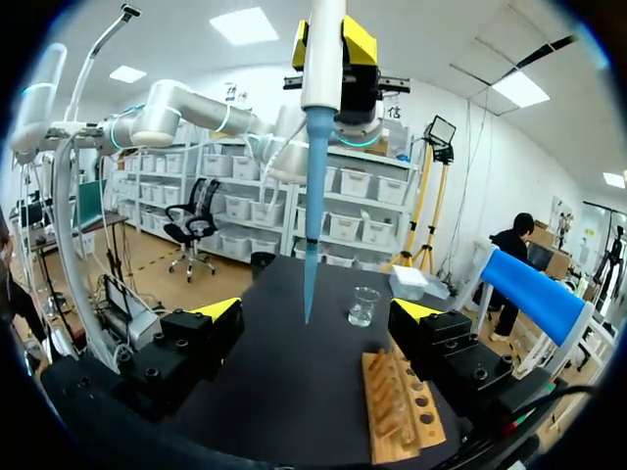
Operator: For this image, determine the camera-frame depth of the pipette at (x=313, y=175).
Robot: approx. 0.12 m
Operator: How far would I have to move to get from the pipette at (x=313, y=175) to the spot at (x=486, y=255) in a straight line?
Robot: approx. 0.42 m
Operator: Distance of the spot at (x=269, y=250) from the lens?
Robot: approx. 2.12 m
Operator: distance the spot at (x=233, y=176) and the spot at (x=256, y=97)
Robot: approx. 1.22 m
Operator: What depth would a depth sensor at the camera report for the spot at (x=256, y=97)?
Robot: approx. 2.25 m
